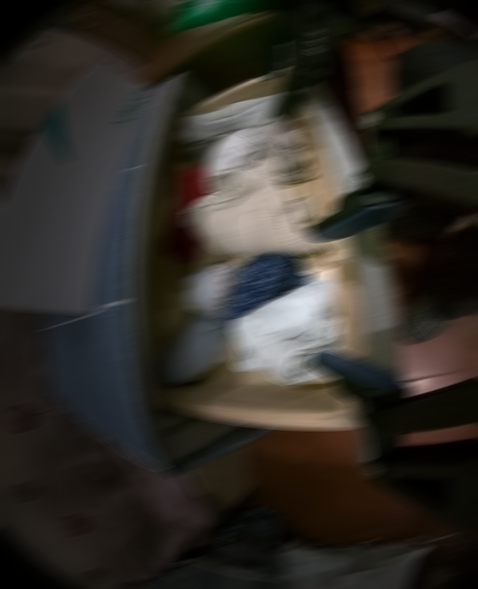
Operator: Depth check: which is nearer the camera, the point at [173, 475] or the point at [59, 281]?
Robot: the point at [173, 475]
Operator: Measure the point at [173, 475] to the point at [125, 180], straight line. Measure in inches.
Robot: 10.2 inches
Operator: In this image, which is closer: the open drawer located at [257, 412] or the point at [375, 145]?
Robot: the point at [375, 145]
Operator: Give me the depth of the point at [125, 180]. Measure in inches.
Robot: 6.6 inches
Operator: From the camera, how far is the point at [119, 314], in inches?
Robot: 5.6 inches
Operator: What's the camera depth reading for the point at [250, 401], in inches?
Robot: 7.5 inches
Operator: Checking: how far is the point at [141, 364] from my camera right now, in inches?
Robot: 5.7 inches
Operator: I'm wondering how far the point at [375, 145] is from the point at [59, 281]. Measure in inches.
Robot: 9.6 inches
